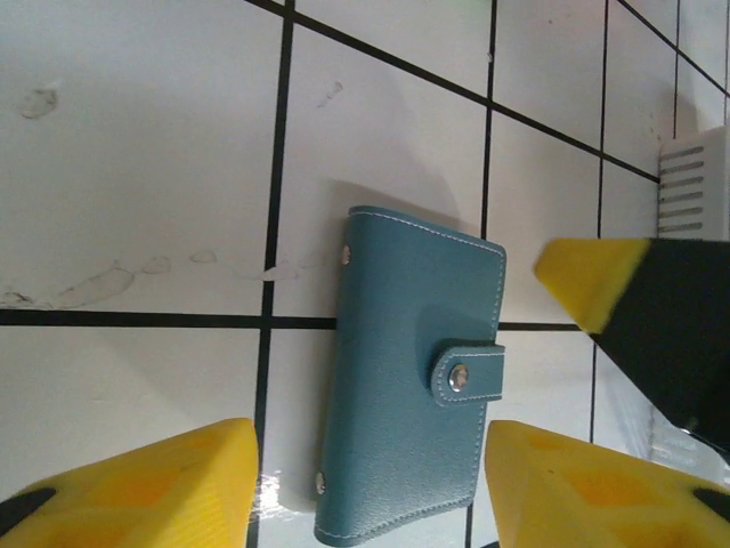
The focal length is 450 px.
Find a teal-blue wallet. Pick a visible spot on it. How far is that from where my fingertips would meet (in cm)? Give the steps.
Where the fingertips would meet: at (369, 441), depth ≈ 9.4 cm
Teal-blue wallet: at (419, 362), depth ≈ 15.7 cm
Ahead = object depth - fingertip depth = 15.7 - 9.4 = 6.3 cm
Right of the fingertips ≈ 1.8 cm
Down from the fingertips ≈ -0.4 cm
Distance = sqrt(ahead^2 + right^2 + down^2) = sqrt(6.3^2 + 1.8^2 + (-0.4)^2) = 6.6 cm
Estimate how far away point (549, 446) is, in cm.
7.7
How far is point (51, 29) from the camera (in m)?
0.109
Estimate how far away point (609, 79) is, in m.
0.265
